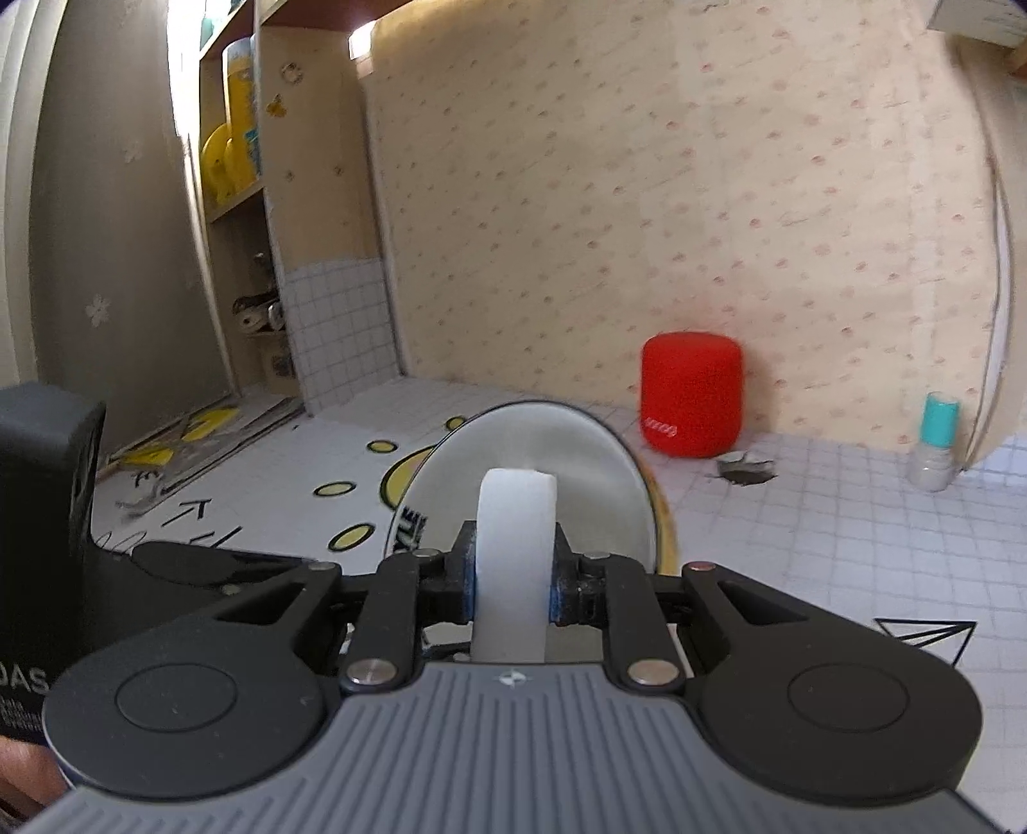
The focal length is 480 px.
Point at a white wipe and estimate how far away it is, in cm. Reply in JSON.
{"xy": [515, 499], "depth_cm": 10.4}
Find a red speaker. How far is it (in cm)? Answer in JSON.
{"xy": [690, 415], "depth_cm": 30.3}
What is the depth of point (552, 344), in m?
0.429
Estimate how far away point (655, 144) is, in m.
0.297
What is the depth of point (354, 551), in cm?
25.8
